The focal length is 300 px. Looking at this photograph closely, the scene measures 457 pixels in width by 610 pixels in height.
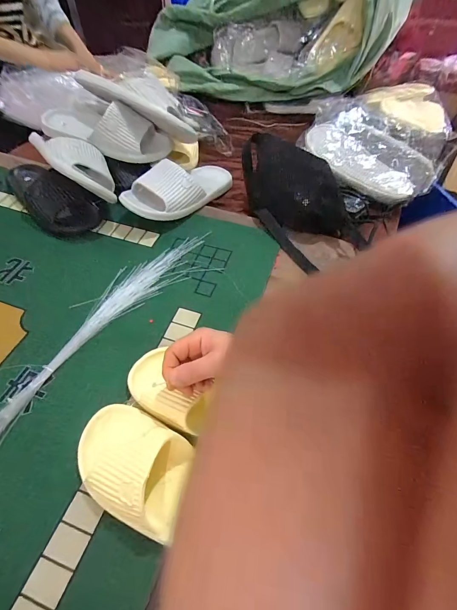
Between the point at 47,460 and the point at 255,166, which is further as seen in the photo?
the point at 255,166

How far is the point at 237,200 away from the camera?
0.704 metres

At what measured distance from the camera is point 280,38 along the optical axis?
103.9 centimetres

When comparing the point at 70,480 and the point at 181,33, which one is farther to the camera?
the point at 181,33

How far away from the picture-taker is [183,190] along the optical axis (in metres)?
0.613

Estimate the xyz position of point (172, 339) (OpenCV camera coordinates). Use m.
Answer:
(-0.090, 0.055, 0.478)

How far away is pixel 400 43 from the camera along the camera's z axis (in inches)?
45.79

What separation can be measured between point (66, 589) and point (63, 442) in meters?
0.155

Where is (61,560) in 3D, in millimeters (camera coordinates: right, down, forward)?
(-178, 271, 319)

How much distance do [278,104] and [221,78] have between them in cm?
23.6

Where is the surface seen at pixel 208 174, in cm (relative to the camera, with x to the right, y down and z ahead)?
(-4.8, -31.8, 73.3)

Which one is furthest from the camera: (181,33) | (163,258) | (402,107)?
(181,33)

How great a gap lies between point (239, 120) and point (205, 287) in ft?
2.390

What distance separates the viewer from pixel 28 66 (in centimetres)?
92.0

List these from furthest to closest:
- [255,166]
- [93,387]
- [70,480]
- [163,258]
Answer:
1. [255,166]
2. [163,258]
3. [93,387]
4. [70,480]

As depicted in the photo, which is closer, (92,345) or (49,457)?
(49,457)

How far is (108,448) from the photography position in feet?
1.116

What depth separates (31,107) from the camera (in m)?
0.896

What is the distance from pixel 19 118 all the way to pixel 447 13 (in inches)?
63.11

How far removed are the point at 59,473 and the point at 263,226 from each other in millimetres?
545

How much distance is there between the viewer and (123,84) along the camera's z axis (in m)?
0.590

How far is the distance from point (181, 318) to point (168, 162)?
0.340 meters

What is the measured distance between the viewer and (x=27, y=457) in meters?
0.385
